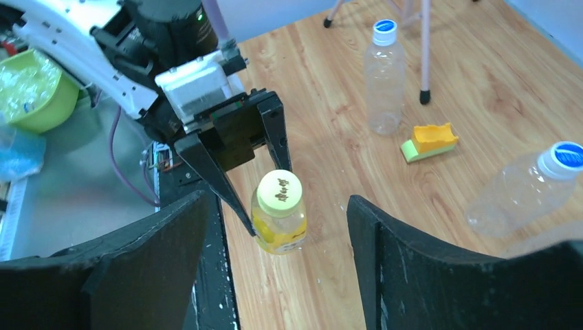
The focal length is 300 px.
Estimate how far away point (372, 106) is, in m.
0.506
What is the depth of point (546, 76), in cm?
53.6
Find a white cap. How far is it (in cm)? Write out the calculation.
Pixel: (559, 161)
Edges: (560, 142), (560, 179)
Size in the image = 179 - 142 = 37 px
Physical size ≈ 3.4 cm
Depth = focal length · physical size / size in the image = 300 · 3.4 / 37 = 27.6 cm
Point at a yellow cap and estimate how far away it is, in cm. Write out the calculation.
Pixel: (280, 185)
Edges: (268, 214), (289, 172)
Size in the image = √((289 - 268)² + (214 - 172)²) = 47 px
Physical size ≈ 3.2 cm
Depth = focal length · physical size / size in the image = 300 · 3.2 / 47 = 20.4 cm
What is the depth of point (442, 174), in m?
0.494
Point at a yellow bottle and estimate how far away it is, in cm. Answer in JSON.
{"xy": [278, 207], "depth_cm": 19.5}
